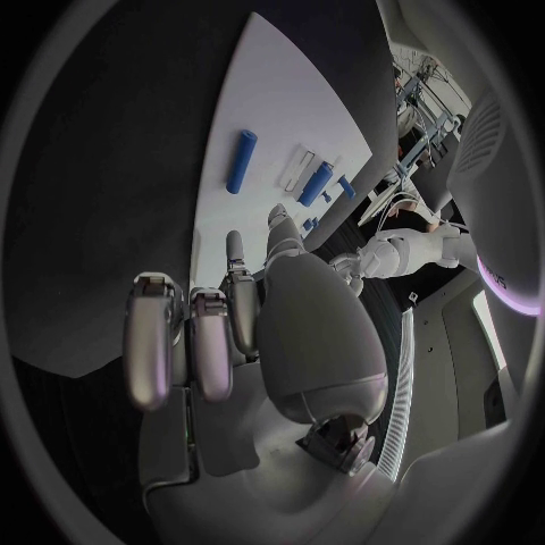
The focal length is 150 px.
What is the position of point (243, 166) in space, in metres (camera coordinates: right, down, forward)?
(-0.022, -0.075, 0.123)

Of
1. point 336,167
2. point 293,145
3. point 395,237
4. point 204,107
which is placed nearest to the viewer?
point 204,107

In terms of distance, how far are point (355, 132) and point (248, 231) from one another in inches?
9.25

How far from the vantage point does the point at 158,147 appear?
81 mm

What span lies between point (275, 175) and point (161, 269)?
0.184m

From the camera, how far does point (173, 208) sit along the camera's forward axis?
0.427ft

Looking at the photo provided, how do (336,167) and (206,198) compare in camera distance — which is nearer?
(206,198)

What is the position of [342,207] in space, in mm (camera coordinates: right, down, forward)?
(280, -196, 523)

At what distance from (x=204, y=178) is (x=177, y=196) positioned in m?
0.030

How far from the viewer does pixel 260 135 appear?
0.124 m

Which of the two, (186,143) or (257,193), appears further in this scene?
(257,193)

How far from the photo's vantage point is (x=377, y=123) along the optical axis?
7.92 inches

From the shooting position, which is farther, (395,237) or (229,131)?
(395,237)

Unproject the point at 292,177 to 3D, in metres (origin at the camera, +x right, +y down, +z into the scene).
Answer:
(0.032, -0.101, 0.189)

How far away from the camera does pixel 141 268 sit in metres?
0.153

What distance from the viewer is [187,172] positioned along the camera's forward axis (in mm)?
113

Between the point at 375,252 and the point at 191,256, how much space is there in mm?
434

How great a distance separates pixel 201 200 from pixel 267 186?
9.0cm

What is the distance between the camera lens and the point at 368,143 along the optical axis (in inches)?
9.67

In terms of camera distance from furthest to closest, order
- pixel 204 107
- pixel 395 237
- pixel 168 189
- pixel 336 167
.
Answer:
pixel 395 237 > pixel 336 167 > pixel 168 189 > pixel 204 107

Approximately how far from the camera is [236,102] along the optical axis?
0.088 m

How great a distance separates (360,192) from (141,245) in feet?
2.192

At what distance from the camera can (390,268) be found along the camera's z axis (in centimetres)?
33.7
